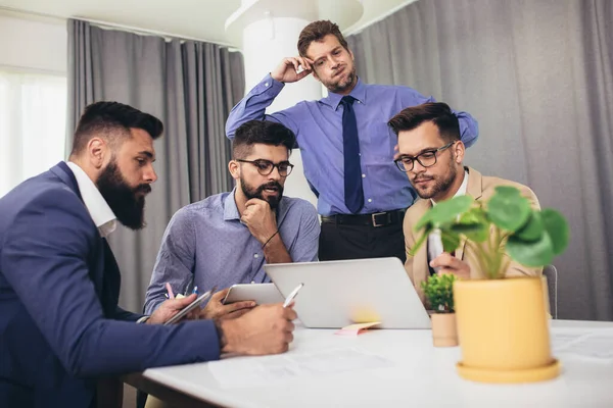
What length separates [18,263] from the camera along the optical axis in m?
1.08

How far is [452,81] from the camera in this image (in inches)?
150

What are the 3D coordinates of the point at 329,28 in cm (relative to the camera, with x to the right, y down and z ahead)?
(10, -79, 246)

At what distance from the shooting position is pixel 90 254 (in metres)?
1.22

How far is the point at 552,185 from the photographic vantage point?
3.24 meters

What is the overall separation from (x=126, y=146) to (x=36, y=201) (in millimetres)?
403

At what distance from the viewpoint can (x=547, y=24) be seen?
3.24 m

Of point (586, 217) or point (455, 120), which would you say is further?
point (586, 217)

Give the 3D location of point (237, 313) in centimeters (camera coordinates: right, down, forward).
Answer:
(-19, 30, 150)

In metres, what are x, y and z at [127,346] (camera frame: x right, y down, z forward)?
(-0.34, 0.27, 1.05)

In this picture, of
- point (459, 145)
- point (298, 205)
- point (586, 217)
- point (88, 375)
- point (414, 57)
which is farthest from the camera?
point (414, 57)

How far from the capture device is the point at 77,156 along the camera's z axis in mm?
1465

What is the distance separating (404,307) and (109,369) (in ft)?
2.19

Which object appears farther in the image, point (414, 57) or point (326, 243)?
point (414, 57)

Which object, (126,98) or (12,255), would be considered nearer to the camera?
(12,255)

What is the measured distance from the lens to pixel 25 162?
3.95m

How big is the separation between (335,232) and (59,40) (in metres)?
2.92

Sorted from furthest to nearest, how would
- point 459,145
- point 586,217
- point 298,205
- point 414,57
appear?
point 414,57 > point 586,217 > point 298,205 > point 459,145

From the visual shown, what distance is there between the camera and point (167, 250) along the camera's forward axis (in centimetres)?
210

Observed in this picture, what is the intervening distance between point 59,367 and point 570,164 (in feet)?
9.54

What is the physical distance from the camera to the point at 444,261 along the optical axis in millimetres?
1222

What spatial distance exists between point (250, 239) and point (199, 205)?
26 centimetres

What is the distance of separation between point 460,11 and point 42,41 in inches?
118
